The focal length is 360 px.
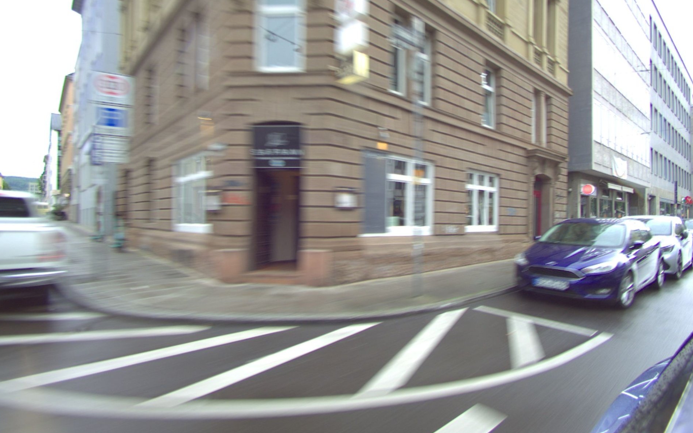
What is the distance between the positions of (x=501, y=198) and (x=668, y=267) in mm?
4518

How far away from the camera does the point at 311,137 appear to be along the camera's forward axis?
7.03 metres

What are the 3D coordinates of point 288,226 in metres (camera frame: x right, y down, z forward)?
(-1.43, 0.24, 8.90)

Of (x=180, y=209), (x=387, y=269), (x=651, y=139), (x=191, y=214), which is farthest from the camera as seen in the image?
(x=651, y=139)

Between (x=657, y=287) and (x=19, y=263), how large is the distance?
37.0 feet

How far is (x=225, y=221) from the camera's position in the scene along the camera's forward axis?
721cm

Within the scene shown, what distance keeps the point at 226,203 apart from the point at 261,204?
0.72 metres

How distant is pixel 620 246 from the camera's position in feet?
20.7

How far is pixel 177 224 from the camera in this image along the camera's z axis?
9690 mm

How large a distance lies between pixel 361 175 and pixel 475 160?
462 centimetres

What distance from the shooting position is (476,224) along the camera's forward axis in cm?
1079

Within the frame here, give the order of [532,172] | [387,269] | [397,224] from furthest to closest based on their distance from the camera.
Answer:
[532,172] > [397,224] > [387,269]

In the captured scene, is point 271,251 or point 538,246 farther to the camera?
point 271,251

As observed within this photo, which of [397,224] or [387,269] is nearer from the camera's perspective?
[387,269]

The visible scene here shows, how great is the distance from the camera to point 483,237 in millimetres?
10777

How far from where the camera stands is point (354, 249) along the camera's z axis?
733 centimetres

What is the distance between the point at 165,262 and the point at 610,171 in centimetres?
2044

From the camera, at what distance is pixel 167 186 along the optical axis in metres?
10.2

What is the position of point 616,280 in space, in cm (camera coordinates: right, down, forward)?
(431, 98, 584)

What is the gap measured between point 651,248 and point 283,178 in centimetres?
769

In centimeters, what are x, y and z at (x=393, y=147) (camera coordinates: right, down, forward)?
(105, -150, 820)

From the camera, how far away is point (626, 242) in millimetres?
6482

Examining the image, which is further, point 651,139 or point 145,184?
point 651,139
